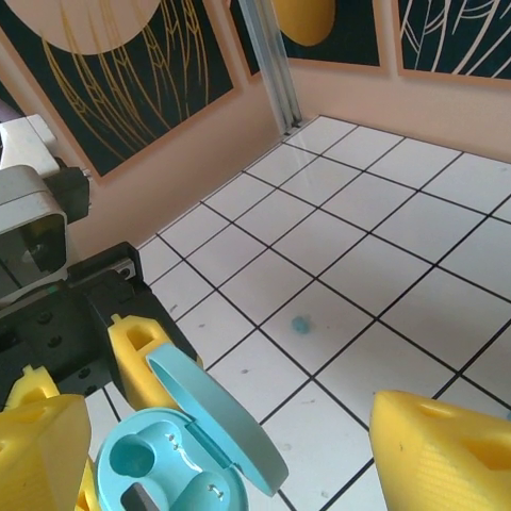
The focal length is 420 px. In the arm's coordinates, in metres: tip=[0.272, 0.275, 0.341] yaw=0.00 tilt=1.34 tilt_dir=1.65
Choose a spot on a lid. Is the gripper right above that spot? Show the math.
Lid: pixel (216, 412)
Going straight down, the gripper lands at: (281, 490)
Offset right in the picture ≈ -0.012 m
Offset up in the picture ≈ 0.017 m
Picture right, in the arm's axes = (cos(yaw), sin(yaw)) = (cos(0.00), sin(0.00)) = (1.000, 0.000)
Picture up, in the arm's axes = (-sin(yaw), cos(yaw)) = (0.000, 1.000)
Move = offset right · picture right + offset up · picture up = -0.012 · (1.000, 0.000) + 0.017 · (0.000, 1.000) = (-0.012, 0.017) m
New position = tip + move = (0.272, 0.275) + (-0.012, 0.017) = (0.260, 0.292) m
Distance to move = √((-0.012)² + 0.017²) = 0.021 m
Lined up (within 0.02 m)? 0.021 ≥ 0.02, so no
